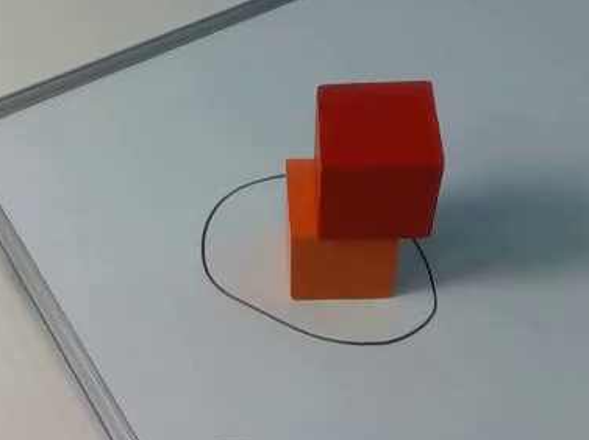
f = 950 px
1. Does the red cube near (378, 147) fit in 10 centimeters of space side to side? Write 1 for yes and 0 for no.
1
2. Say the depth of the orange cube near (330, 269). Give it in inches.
17.7 inches
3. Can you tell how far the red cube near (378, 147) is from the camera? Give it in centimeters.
39.6 centimeters
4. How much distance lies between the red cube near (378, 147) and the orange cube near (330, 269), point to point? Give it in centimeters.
7.6 centimeters
